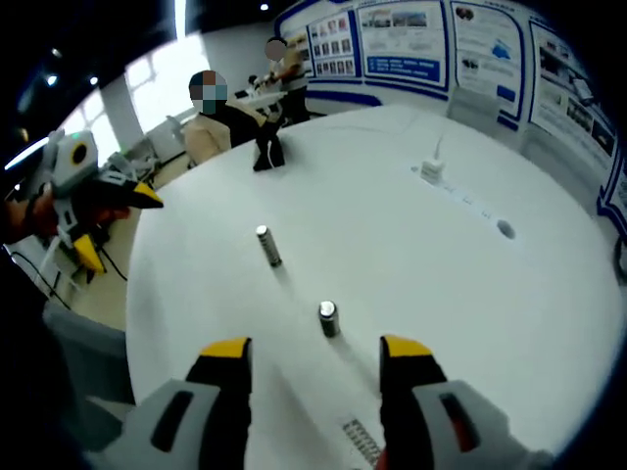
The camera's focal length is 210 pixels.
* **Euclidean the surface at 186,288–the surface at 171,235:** 15cm
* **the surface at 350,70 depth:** 202cm
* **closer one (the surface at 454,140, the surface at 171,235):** the surface at 171,235
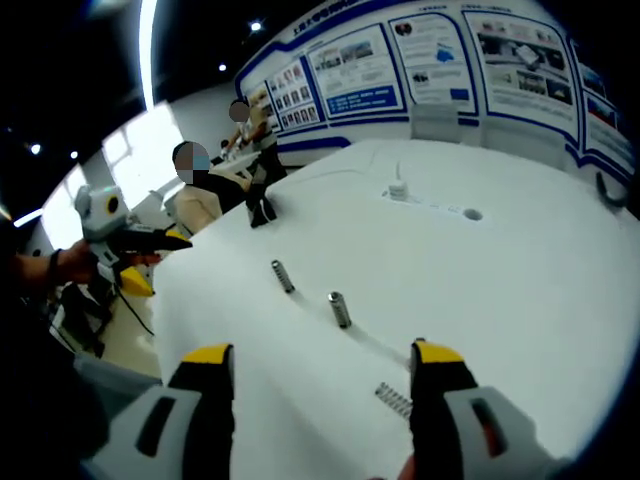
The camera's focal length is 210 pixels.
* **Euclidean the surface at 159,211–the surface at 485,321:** 464cm
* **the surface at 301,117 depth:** 275cm
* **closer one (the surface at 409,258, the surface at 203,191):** the surface at 409,258
